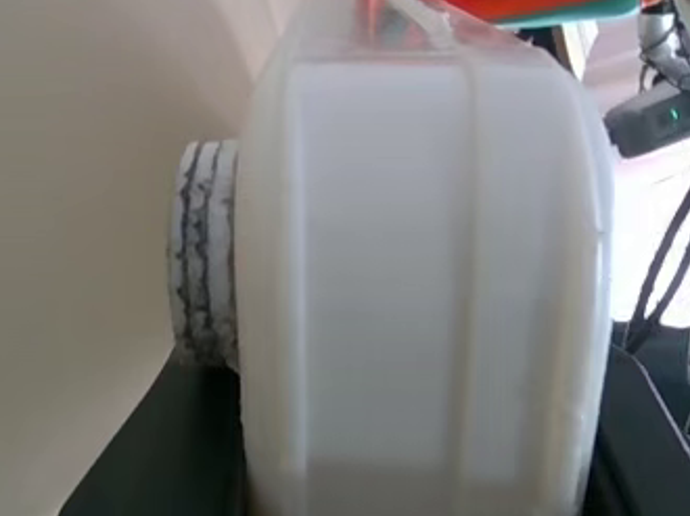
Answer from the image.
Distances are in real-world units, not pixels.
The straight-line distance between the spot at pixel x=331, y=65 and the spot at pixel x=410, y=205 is 12 millimetres.
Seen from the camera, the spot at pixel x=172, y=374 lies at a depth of 72 millimetres.
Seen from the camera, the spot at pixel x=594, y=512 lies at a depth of 61 millimetres.
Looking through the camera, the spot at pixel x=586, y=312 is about 58 millimetres away.
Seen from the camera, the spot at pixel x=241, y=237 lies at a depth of 60 millimetres.
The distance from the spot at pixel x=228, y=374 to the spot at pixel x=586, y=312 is 31 millimetres.
